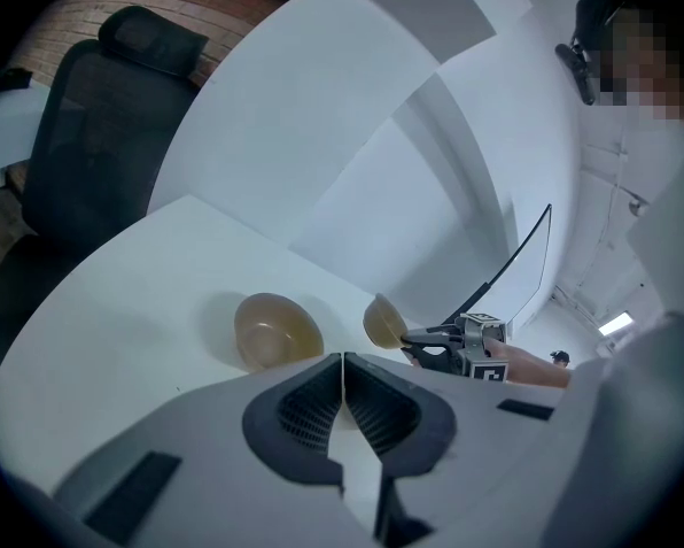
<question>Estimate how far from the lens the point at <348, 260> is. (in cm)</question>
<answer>76.6 cm.</answer>
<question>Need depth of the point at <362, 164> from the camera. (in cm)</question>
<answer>55.1 cm.</answer>
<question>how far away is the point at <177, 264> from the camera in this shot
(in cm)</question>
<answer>18.4 cm.</answer>
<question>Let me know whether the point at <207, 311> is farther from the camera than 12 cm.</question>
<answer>Yes.</answer>
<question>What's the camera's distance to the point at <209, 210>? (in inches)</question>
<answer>12.6 in.</answer>
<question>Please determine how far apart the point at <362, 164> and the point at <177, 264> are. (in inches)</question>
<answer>23.8 in.</answer>
